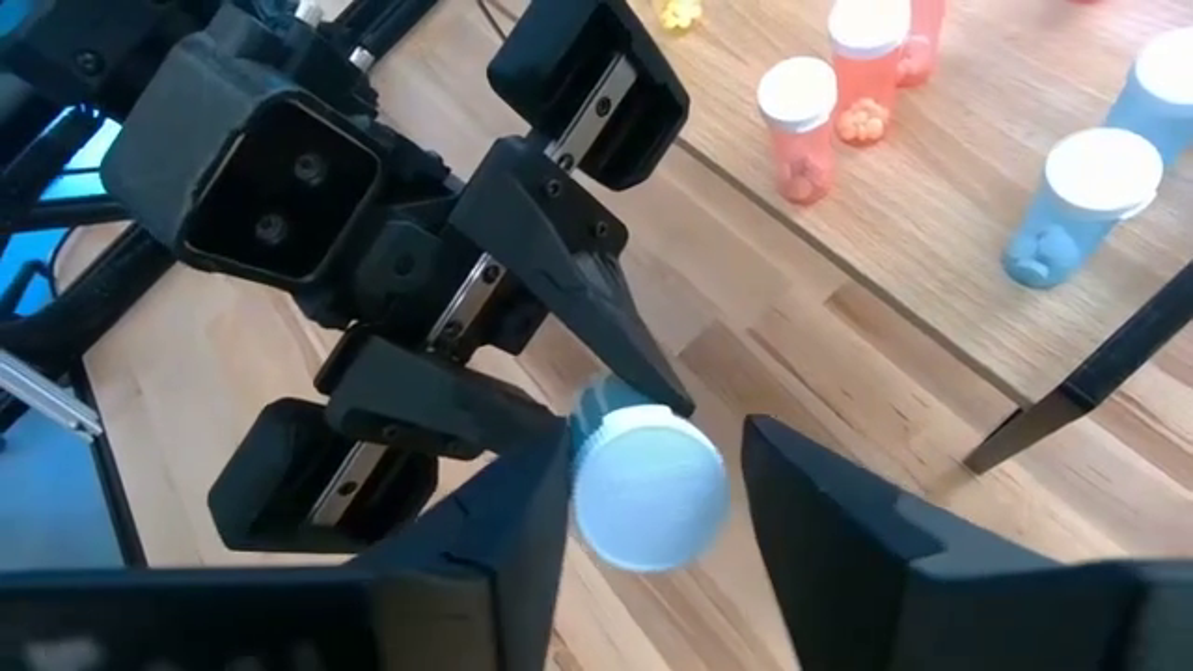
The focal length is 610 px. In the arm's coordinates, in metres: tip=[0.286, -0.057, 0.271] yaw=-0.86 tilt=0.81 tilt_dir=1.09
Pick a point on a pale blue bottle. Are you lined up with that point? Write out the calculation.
Pale blue bottle: pixel (1104, 166)
Where the gripper would land if lowered vertically: (669, 438)
Error right in the image ≈ 0.109 m
Error up in the image ≈ 0.083 m
Image right, in the arm's axes = (cos(yaw), sin(yaw)) = (cos(-0.86), sin(-0.86)) = (0.652, -0.758)
Image up, in the arm's axes = (-sin(yaw), cos(yaw)) = (0.758, 0.652)
Move = error right × image right + error up × image up = 0.109 × (0.652, -0.758) + 0.083 × (0.758, 0.652) = (0.134, -0.029) m
Goal = tip + move = (0.286, -0.057) + (0.134, -0.029) = (0.420, -0.086) m
Length of the move = √(0.134² + (-0.029)²) = 0.137 m
Lined up (within 0.02 m)? 0.137 ≥ 0.02, so no
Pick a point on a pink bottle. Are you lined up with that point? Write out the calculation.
Pink bottle: pixel (796, 86)
Where the gripper would land if lowered vertically: (669, 438)
Error right in the image ≈ 0.032 m
Error up in the image ≈ 0.134 m
Image right, in the arm's axes = (cos(yaw), sin(yaw)) = (cos(-0.86), sin(-0.86)) = (0.652, -0.758)
Image up, in the arm's axes = (-sin(yaw), cos(yaw)) = (0.758, 0.652)
Move = error right × image right + error up × image up = 0.032 × (0.652, -0.758) + 0.134 × (0.758, 0.652) = (0.122, 0.063) m
Goal = tip + move = (0.286, -0.057) + (0.122, 0.063) = (0.408, 0.006) m
Length of the move = √(0.122² + 0.063²) = 0.137 m
Lined up (within 0.02 m)? 0.137 ≥ 0.02, so no
